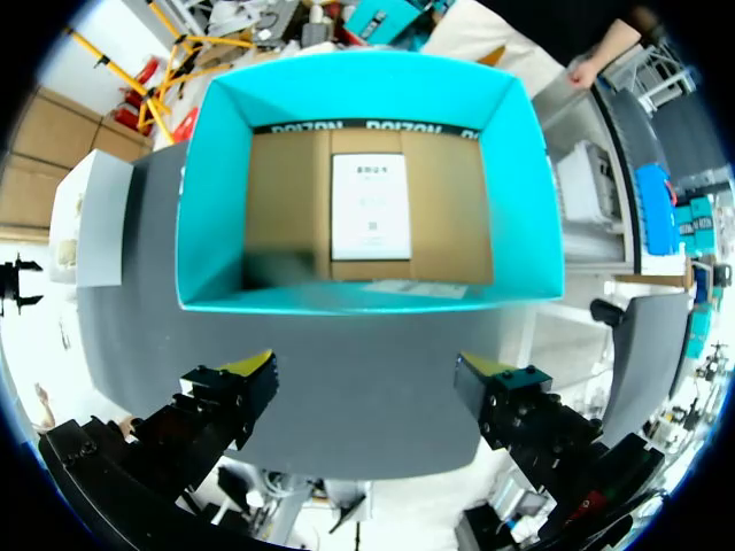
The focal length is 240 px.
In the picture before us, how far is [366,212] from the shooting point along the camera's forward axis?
1.133 ft

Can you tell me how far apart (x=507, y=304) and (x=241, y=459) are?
22.39 inches

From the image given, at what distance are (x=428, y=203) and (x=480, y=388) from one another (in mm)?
303

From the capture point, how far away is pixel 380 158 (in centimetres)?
34.4

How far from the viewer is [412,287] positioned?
28.0 cm

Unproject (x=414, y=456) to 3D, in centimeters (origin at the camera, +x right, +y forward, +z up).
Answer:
(8.4, 35.2, -34.4)

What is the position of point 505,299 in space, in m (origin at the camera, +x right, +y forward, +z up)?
(0.131, 0.205, -0.026)

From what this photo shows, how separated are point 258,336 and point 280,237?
6.29 inches

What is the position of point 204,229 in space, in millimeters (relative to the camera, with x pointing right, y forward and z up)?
(-191, 234, 50)

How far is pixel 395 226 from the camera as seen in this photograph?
34.5cm

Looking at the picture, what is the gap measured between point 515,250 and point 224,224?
388 millimetres

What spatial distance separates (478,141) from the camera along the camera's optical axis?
1.107 feet

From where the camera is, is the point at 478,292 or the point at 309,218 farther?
the point at 309,218

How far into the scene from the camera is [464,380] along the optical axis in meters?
0.100

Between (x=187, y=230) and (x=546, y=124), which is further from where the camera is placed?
(x=546, y=124)

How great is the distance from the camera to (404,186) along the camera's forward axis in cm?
34.4

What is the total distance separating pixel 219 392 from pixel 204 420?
0.014 m

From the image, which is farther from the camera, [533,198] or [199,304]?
[533,198]

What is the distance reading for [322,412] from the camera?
1.147ft

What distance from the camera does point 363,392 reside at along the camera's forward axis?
349 mm

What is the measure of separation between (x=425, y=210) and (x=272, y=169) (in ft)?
0.804

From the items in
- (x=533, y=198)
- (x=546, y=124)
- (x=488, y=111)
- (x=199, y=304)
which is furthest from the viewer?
(x=546, y=124)

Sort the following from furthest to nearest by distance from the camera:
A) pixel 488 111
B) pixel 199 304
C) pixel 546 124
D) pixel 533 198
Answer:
pixel 546 124 > pixel 488 111 > pixel 533 198 > pixel 199 304
